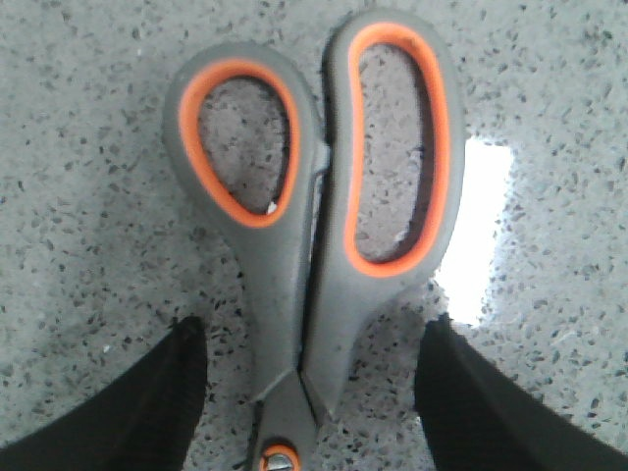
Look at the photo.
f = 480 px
The z-distance from the camera to the spot at pixel <127, 121> is 0.14 meters.
The vector from the spot at pixel <523, 182> to the spot at pixel <430, 273> has a length of 0.04 meters.
Looking through the camera, the spot at pixel <110, 84> is about 0.14 meters away.
The spot at pixel <265, 293> appears at a camera distance of 0.13 meters.
The camera is separated from the spot at pixel <430, 273> by 0.13 meters.
In camera coordinates, the spot at pixel <523, 182> has a depth of 0.13 meters.
